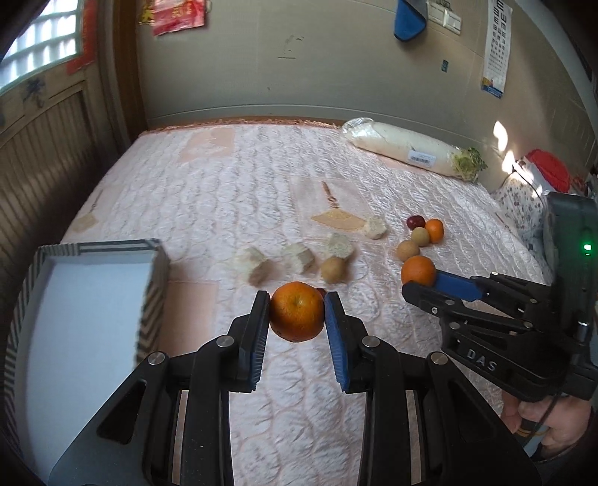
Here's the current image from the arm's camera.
**If I'm looking through this camera, how far away is the round tan fruit (mm)? No need to be exact.**
215 millimeters

**how far away is the round tan fruit @ [332, 269] from the bed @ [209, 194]
(Unit: mm) No need to be exact.**
198 millimeters

**For my depth test, please say which of the bed and the small orange mandarin is the farther object.**
the bed

**Say the depth of the tan fan motif. (Unit: mm) No need to be exact.**
287 millimeters

**distance from the tan fan motif @ [338, 219] to the small orange mandarin @ [434, 230] (mm)? No need to be exact.**
130 millimeters

**need width of the round tan fruit
(Unit: mm) No need to be exact.**
25 millimeters

